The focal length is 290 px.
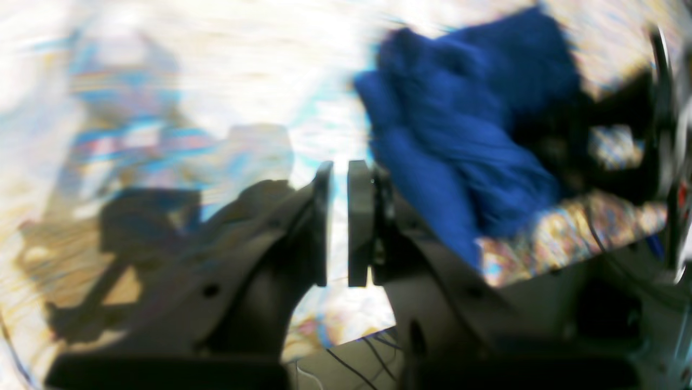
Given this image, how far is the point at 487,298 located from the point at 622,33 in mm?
468

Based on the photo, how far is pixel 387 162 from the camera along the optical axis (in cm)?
21.2

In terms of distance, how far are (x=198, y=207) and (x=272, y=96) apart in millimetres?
79

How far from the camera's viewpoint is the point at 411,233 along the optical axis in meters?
0.08

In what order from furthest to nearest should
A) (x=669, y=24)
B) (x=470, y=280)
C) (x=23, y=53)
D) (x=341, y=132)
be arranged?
(x=669, y=24)
(x=341, y=132)
(x=23, y=53)
(x=470, y=280)

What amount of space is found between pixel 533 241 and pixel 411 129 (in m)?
0.21

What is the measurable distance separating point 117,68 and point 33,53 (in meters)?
0.03

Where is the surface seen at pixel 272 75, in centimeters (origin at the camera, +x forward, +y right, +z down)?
(17.8, -4.8, -7.5)

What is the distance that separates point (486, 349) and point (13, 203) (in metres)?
0.20

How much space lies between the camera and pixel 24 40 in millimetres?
129

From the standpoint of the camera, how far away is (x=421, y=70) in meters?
0.20

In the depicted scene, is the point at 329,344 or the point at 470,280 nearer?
the point at 470,280

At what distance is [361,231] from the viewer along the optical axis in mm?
94

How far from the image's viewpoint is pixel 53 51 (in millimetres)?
133

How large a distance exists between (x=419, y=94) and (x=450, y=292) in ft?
0.55

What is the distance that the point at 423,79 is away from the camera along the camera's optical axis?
200 mm

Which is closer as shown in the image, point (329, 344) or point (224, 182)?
point (224, 182)

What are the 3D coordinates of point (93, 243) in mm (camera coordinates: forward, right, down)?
(150, -133, 23)

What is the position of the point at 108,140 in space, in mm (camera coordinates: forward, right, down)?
(146, -122, -29)

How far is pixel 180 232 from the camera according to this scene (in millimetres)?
167

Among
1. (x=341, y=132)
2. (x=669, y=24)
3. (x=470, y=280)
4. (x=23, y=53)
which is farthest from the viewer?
(x=669, y=24)

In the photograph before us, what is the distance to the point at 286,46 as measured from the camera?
179mm

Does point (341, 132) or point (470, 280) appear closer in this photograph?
point (470, 280)
